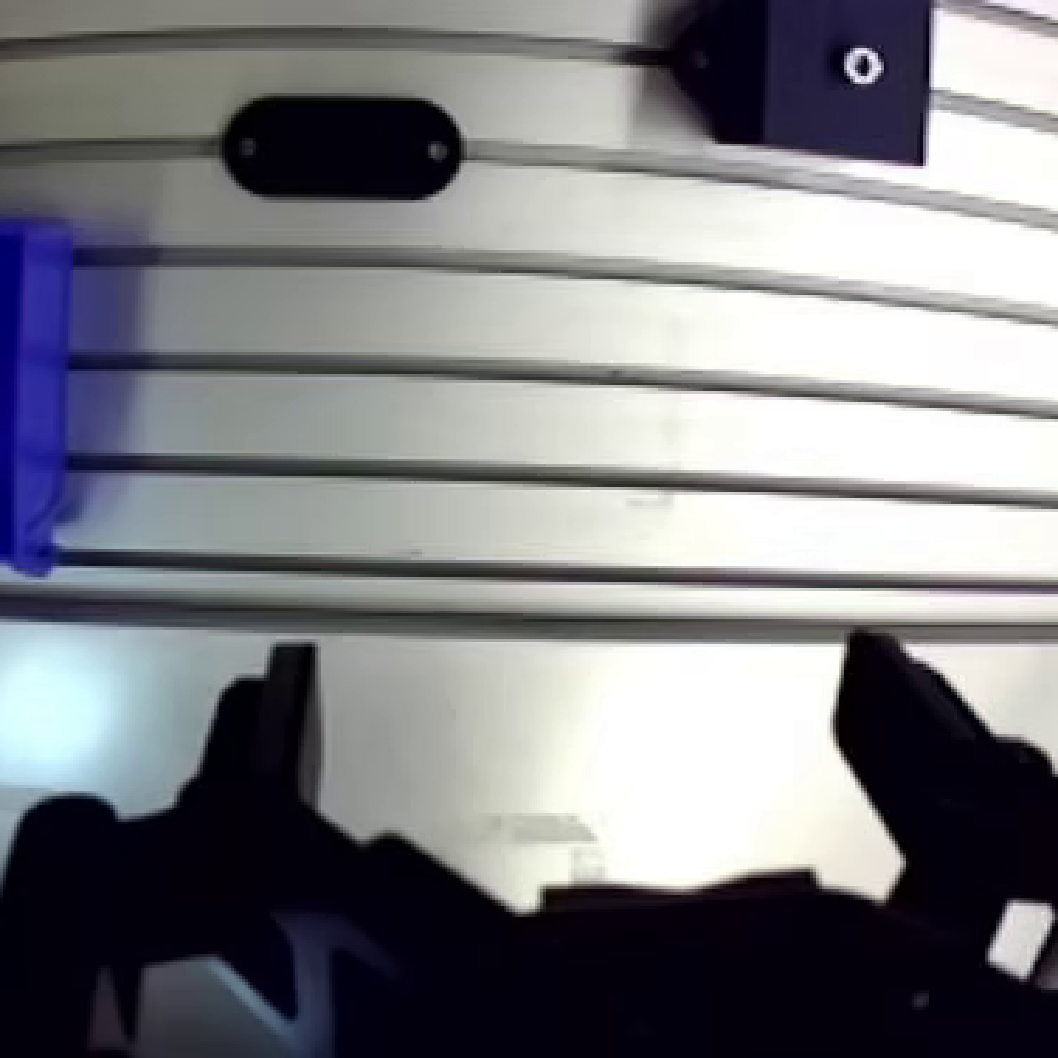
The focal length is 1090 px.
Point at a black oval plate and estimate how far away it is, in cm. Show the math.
Location: (310, 144)
Edge pixels: (223, 147), (462, 147)
Size in the image = 462 - 223 = 239 px
Physical size ≈ 10.4 cm
Distance from the camera = focal length × physical size / size in the image = 1090 × 10.4 / 239 = 47.4 cm
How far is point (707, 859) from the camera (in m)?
0.59
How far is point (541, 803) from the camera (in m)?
0.57
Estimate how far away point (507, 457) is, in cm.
50.9
